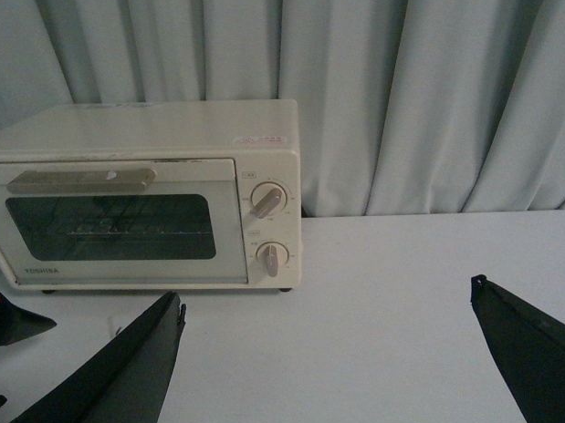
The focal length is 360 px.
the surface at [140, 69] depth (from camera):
50 centimeters
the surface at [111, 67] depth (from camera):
49 centimeters
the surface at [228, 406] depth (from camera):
35 centimeters
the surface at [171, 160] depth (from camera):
35 centimeters
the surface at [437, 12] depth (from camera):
44 centimeters
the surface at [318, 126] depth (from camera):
52 centimeters
